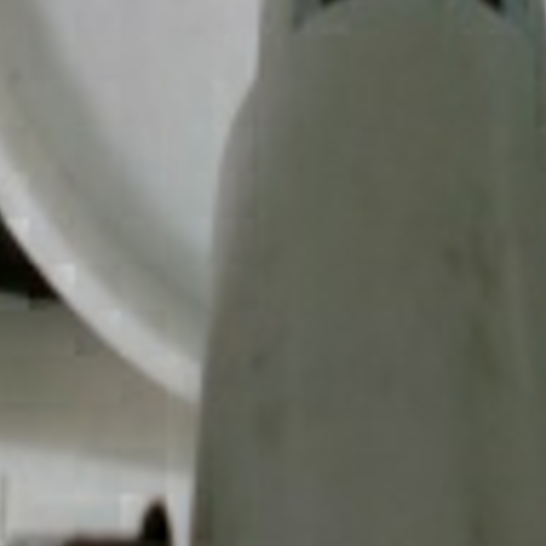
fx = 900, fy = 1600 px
<question>Tell me the distance between the camera and point (x=43, y=94). [centimetres]</question>
<answer>19.7cm</answer>
<question>If I drew a straight line from point (x=31, y=25) to point (x=370, y=433), how long would it be? [centimetres]</question>
<answer>14.1cm</answer>
<question>What is the distance between the camera and point (x=370, y=433)? [centimetres]</question>
<answer>7.1cm</answer>
<question>How far does point (x=152, y=324) sit from point (x=94, y=330)? [centimetres]</question>
<answer>2.0cm</answer>
